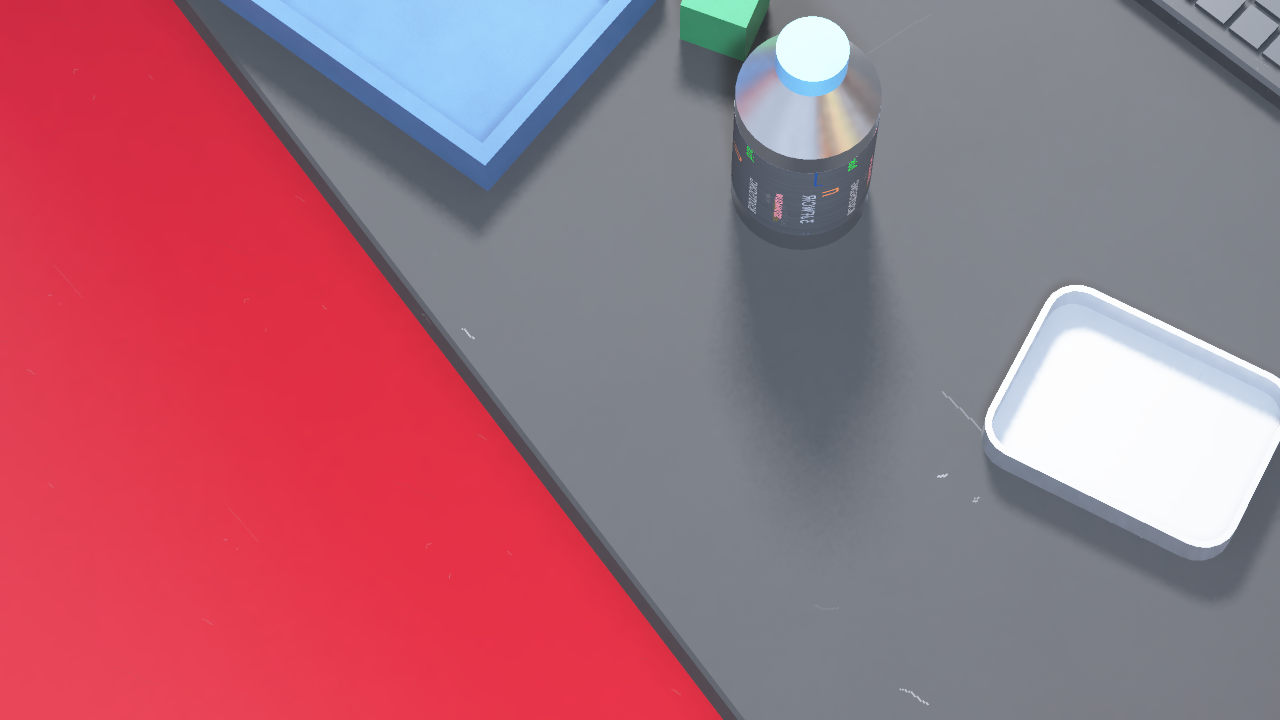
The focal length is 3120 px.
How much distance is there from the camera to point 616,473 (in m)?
1.33

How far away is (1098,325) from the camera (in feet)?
4.45

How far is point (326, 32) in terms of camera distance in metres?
1.41

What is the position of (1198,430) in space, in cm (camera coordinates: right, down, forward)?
(23.9, 3.0, 133.6)

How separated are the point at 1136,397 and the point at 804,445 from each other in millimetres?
145

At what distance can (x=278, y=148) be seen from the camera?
7.844 feet

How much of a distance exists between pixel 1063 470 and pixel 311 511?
3.406ft

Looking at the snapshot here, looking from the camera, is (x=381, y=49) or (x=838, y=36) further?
(x=381, y=49)

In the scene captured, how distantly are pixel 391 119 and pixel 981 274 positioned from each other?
10.69 inches

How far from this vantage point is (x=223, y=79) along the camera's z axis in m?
2.41

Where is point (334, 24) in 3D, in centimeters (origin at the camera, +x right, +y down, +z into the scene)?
(-13.9, -15.2, 141.5)

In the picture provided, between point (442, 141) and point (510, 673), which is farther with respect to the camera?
point (510, 673)

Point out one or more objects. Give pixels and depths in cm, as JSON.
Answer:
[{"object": "tray", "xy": [1135, 422], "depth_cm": 133.8}]

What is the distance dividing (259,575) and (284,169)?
1.073 ft

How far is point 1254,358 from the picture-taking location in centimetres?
135.2

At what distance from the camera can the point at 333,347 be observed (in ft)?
7.63

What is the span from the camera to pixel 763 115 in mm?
1289

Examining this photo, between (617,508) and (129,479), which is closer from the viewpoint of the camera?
(617,508)
